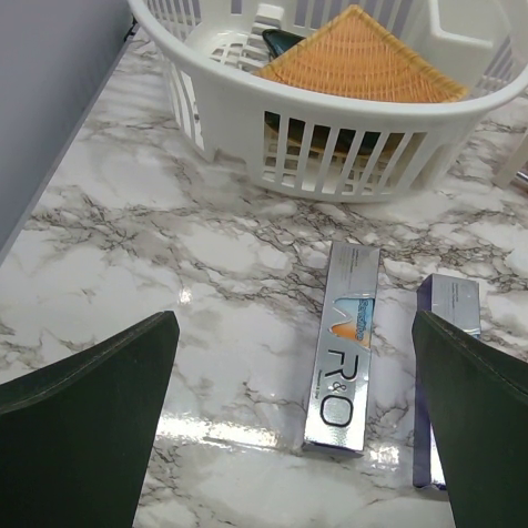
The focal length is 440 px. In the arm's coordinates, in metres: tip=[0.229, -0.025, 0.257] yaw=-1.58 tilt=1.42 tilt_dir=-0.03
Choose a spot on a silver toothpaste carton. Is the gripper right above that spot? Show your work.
Silver toothpaste carton: pixel (336, 412)
Going straight down, the gripper lands at: (259, 441)
Error right in the image ≈ 0.057 m
Error up in the image ≈ 0.017 m
Image right, in the arm's axes = (cos(yaw), sin(yaw)) = (cos(-1.58), sin(-1.58)) = (-0.009, -1.000)
Image up, in the arm's axes = (-sin(yaw), cos(yaw)) = (1.000, -0.009)
Move = error right × image right + error up × image up = 0.057 × (-0.009, -1.000) + 0.017 × (1.000, -0.009) = (0.016, -0.057) m
New position = tip + move = (0.229, -0.025) + (0.016, -0.057) = (0.245, -0.082) m
Distance to move = √(0.016² + (-0.057)²) = 0.059 m
Lined up (within 0.02 m)? 0.059 ≥ 0.02, so no
